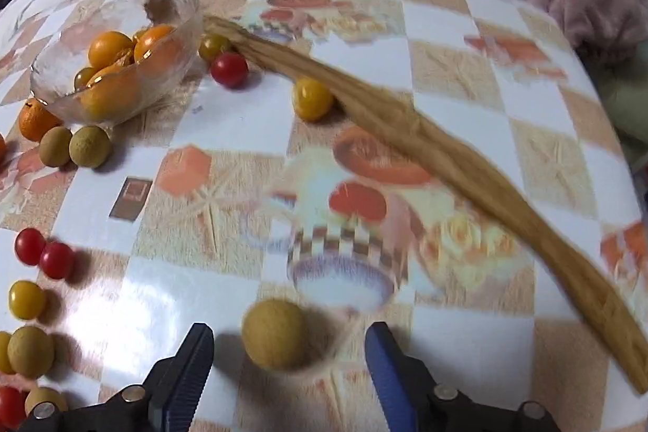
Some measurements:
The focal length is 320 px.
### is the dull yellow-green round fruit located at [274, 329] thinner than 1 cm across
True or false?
False.

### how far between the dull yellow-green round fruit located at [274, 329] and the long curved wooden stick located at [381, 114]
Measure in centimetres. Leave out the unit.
11.9

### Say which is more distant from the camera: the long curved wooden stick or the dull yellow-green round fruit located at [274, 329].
long curved wooden stick

